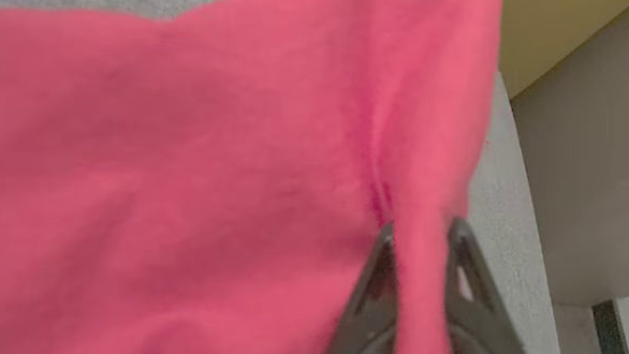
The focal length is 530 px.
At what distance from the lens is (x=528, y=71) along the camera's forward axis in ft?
1.815

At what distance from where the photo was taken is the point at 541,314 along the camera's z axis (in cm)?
23.9

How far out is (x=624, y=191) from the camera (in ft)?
1.533

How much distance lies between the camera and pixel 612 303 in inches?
28.06

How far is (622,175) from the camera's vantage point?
1.546ft

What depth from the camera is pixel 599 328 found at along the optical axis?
2.374 feet

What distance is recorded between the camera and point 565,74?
1.789 ft

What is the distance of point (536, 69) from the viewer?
54.8 cm

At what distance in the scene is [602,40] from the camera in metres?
0.505
